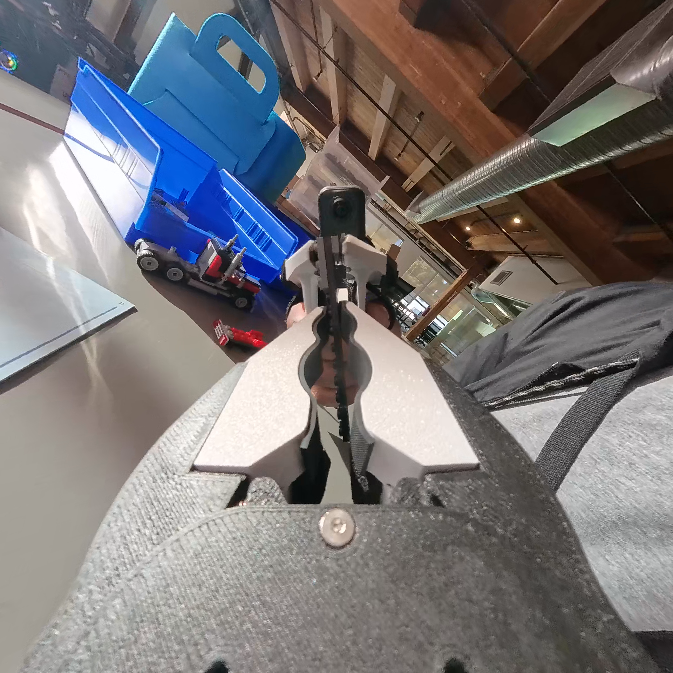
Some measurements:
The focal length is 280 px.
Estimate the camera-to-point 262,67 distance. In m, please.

0.564

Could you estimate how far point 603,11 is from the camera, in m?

2.056

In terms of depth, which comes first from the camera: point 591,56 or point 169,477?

point 169,477

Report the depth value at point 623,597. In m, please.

0.131

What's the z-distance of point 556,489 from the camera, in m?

0.173

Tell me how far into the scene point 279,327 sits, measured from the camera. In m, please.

0.407

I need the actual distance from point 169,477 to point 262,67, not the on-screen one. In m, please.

0.766

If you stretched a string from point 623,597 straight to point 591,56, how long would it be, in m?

3.842

